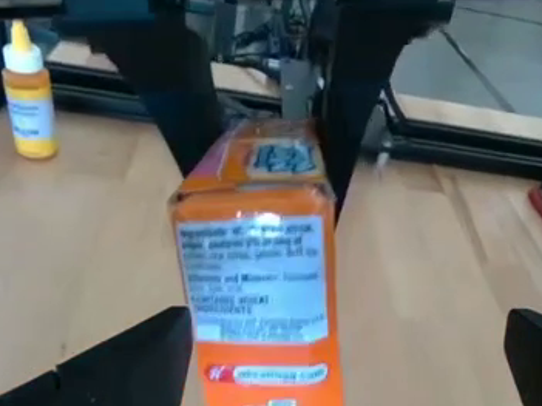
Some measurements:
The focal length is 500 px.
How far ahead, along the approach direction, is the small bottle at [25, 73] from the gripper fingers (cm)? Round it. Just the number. 33
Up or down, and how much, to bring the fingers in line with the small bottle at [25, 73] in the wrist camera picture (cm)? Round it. up by 4
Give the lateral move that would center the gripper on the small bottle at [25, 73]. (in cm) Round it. left by 24
